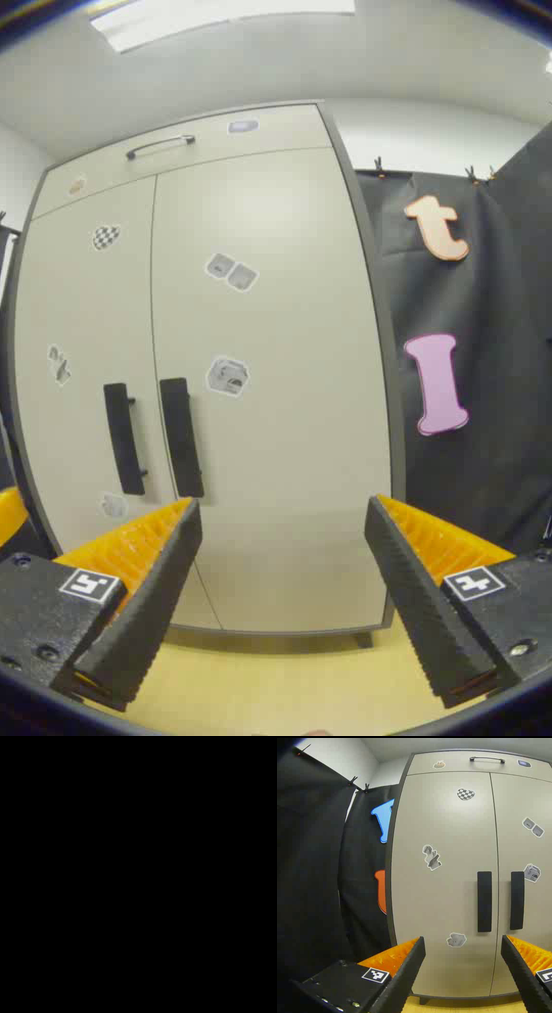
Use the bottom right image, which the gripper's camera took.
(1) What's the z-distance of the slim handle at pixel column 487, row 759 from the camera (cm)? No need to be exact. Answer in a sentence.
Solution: The slim handle at pixel column 487, row 759 appears at a camera distance of 30 cm.
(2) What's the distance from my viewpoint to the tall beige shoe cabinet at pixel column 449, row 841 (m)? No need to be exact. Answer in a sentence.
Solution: The camera sees the tall beige shoe cabinet at pixel column 449, row 841 at a depth of 0.32 m.
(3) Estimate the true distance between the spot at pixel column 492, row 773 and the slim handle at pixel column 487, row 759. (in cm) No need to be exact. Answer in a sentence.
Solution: A string stretched from the spot at pixel column 492, row 773 to the slim handle at pixel column 487, row 759 would measure 8 cm.
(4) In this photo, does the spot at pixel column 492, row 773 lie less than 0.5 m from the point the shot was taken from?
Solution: yes
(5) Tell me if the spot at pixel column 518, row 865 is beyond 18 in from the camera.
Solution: no
